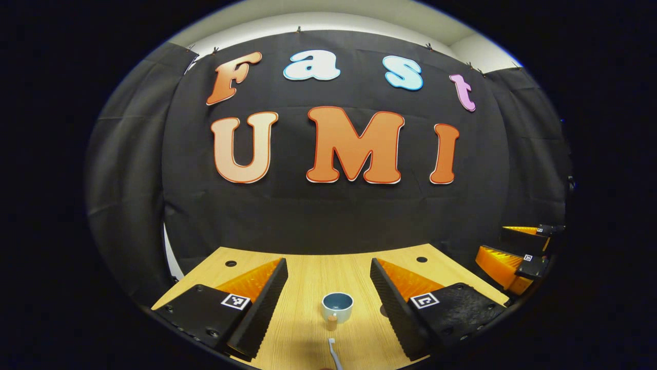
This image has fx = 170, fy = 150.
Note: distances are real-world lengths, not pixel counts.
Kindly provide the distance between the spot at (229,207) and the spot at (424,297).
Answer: 783 millimeters
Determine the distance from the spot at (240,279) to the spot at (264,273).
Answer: 23 millimeters
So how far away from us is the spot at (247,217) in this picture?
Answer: 672 millimeters
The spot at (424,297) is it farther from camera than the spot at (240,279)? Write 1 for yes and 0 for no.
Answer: 0
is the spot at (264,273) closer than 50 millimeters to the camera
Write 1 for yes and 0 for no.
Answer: 0
